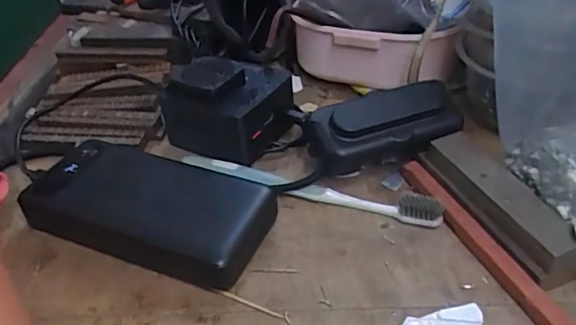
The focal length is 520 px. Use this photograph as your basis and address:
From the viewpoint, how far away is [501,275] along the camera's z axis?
0.293 metres

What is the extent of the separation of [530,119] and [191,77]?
0.233 m

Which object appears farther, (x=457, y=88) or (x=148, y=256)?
(x=457, y=88)

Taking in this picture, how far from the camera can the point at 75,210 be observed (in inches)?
12.85

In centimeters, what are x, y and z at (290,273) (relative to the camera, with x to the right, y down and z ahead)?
(0.1, 6.5, 30.8)

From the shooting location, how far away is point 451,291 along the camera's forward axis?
0.289 meters

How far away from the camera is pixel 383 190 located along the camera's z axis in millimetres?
361

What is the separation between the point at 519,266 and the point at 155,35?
15.11 inches

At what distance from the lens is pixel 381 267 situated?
305mm

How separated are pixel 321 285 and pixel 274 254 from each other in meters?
0.038

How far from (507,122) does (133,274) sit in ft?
0.841

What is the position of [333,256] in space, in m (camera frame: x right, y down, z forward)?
(0.027, 0.057, 0.316)

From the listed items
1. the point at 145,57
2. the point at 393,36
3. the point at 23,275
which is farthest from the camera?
the point at 145,57

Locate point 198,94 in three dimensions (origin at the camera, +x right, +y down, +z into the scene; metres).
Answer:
(-0.063, -0.048, 0.366)

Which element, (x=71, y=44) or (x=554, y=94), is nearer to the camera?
(x=554, y=94)

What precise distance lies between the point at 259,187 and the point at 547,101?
0.641 ft

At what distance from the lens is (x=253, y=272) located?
31.0 centimetres

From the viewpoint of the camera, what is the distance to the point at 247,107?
36.1 cm

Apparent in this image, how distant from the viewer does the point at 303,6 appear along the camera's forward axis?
18.13 inches

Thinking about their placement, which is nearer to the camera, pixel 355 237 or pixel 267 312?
pixel 267 312

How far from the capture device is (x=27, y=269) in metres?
0.321

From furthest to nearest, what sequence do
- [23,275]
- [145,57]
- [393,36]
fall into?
[145,57], [393,36], [23,275]

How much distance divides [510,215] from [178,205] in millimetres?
193
